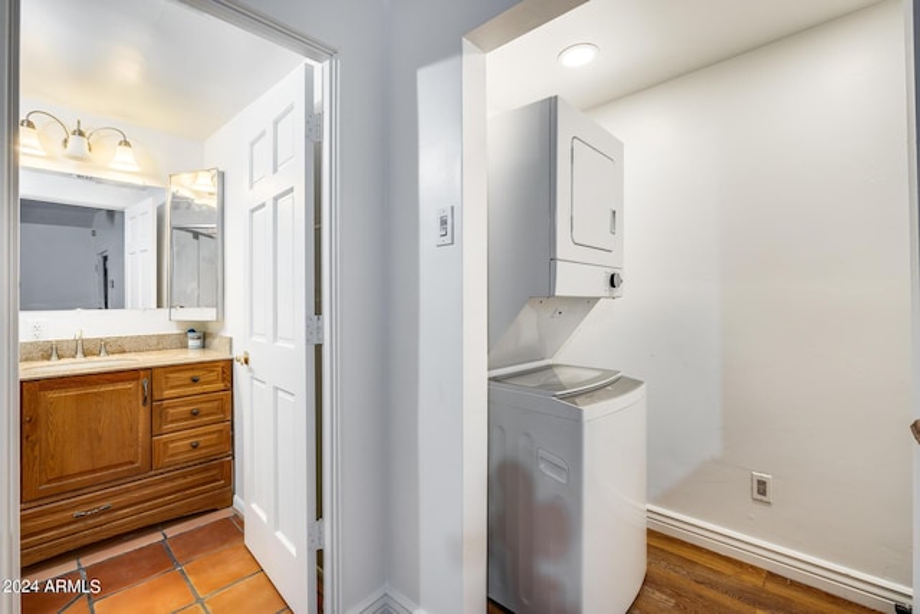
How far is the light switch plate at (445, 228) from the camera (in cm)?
135.5
